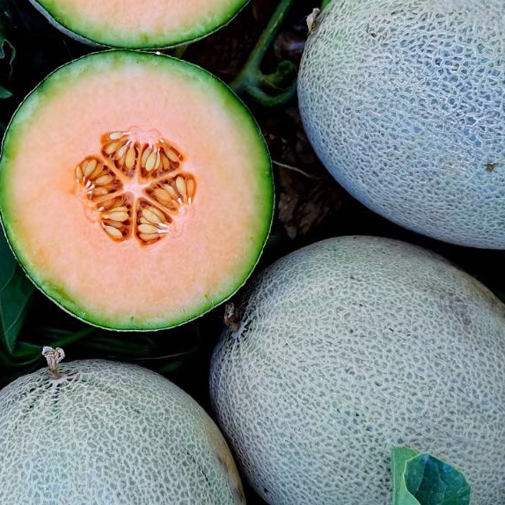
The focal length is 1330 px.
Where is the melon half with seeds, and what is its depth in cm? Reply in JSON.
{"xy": [135, 190], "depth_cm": 68.7}
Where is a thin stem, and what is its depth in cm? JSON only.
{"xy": [284, 3], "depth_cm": 78.9}
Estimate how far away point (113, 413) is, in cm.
68.6
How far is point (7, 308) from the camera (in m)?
0.774
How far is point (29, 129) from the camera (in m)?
0.677
